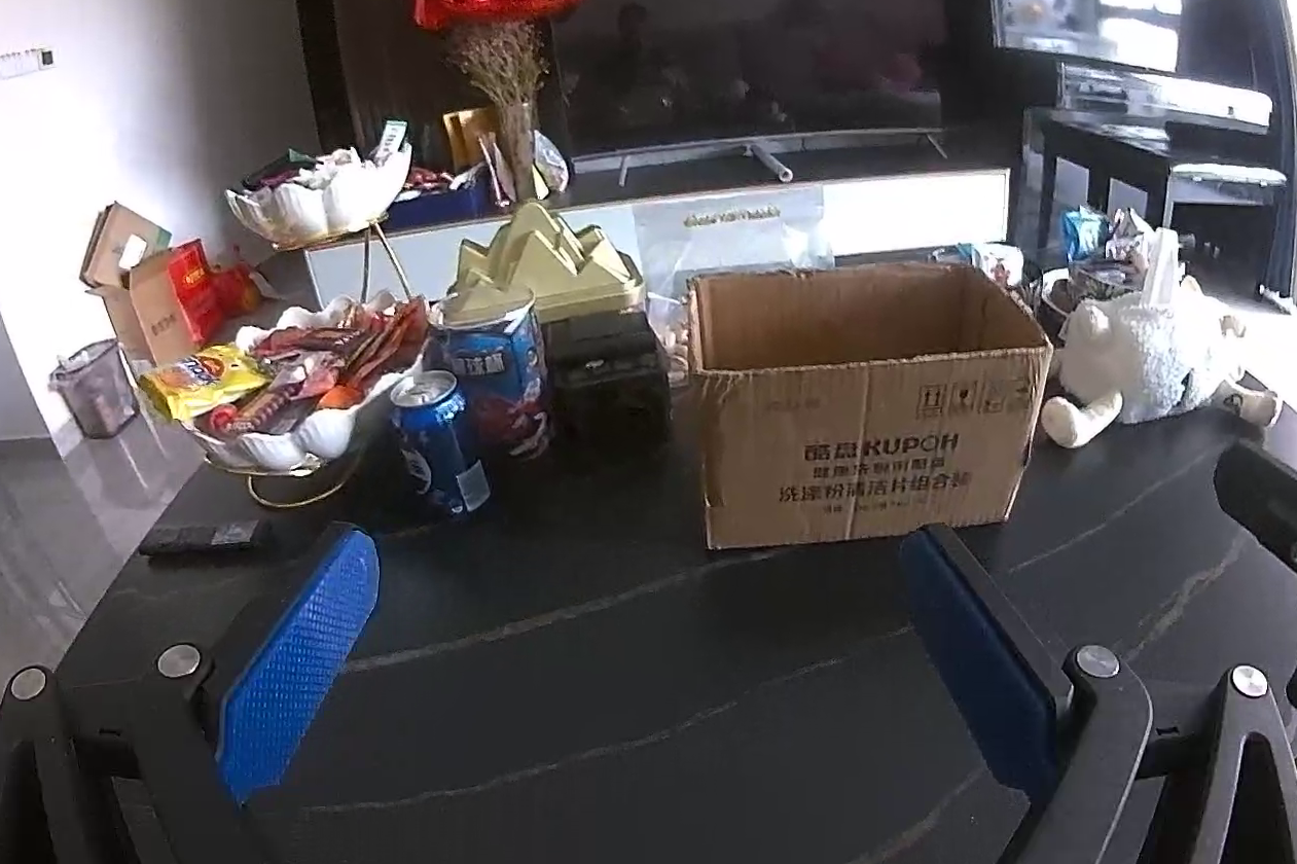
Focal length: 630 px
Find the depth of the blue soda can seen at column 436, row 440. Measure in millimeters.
450
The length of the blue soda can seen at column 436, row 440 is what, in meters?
0.116
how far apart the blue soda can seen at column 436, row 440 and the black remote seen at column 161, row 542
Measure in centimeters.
32.3
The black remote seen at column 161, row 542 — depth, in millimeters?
454
